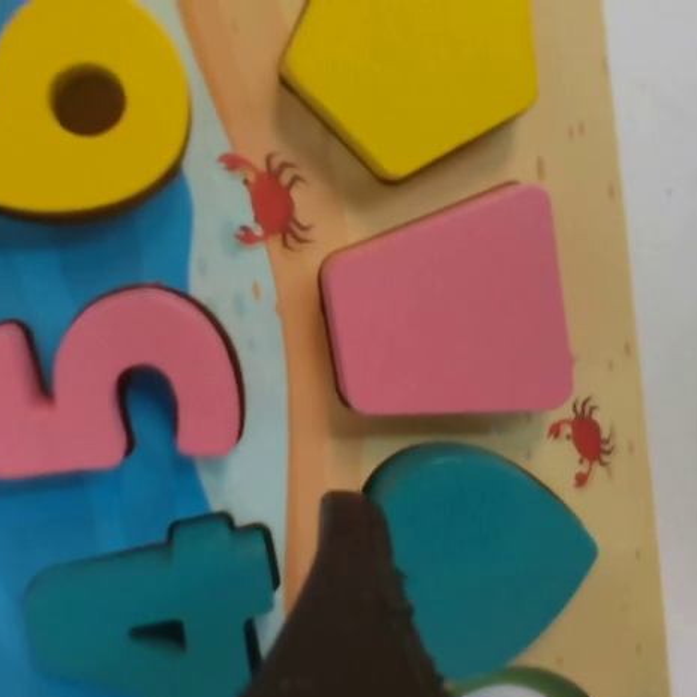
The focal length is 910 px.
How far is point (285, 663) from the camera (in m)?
0.07
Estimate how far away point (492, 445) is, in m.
0.14
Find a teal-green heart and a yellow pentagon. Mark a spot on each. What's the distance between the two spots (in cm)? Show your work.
Teal-green heart: pixel (499, 547), depth ≈ 13.6 cm
Yellow pentagon: pixel (408, 77), depth ≈ 12.0 cm
Offset across the image ≈ 6.7 cm
Depth offset = 13.6 - 12.0 = 1.6 cm
Total distance = √(offset across the image² + depth offset²) = √(6.7² + 1.6²) = 6.9 cm
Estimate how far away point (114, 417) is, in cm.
12.6
